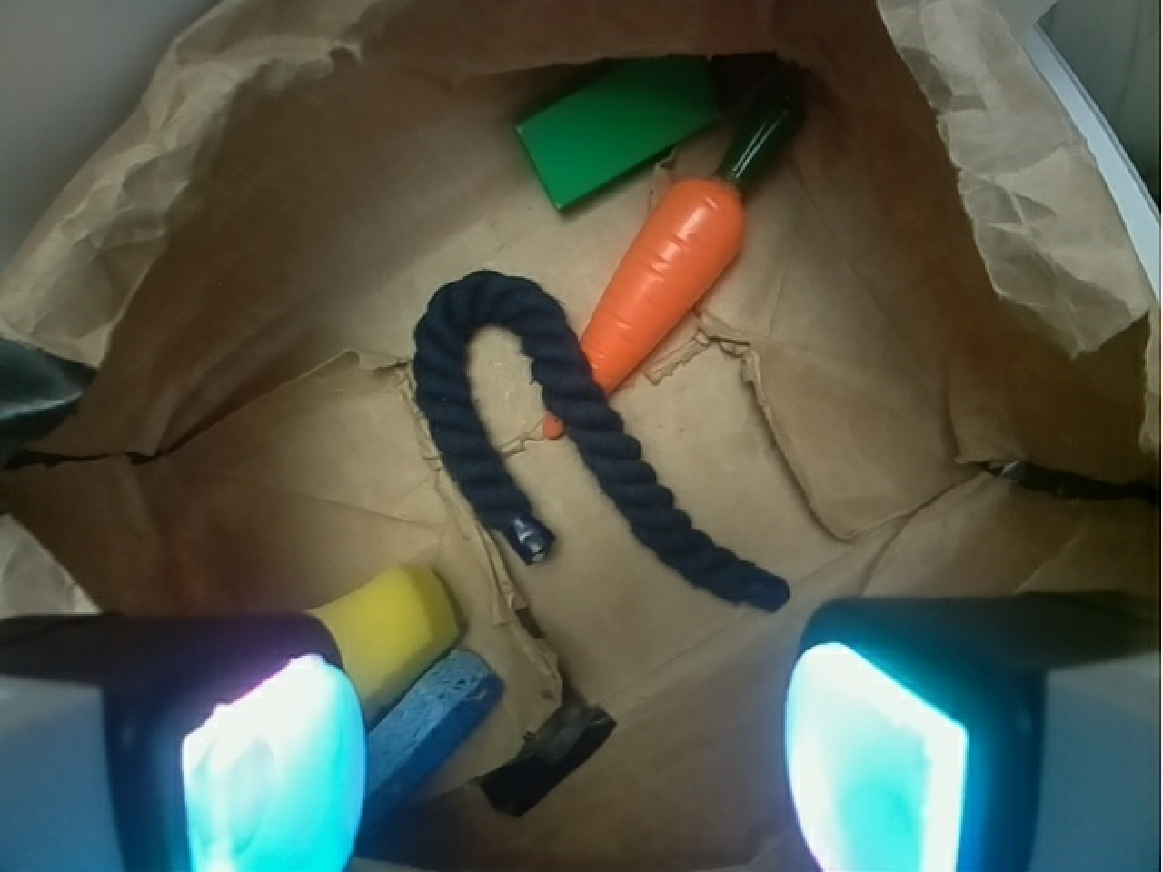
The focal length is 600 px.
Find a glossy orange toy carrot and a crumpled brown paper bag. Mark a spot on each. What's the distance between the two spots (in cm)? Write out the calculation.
Glossy orange toy carrot: pixel (667, 282), depth ≈ 18.5 cm
Crumpled brown paper bag: pixel (873, 438), depth ≈ 20.0 cm
Difference across the image ≈ 8.7 cm
Depth difference = 20.0 − 18.5 = 1.5 cm
Total distance = √(difference across the image² + depth difference²) = √(8.7² + 1.5²) = 8.8 cm
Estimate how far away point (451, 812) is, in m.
0.208
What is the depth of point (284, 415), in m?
0.209
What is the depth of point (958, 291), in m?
0.180
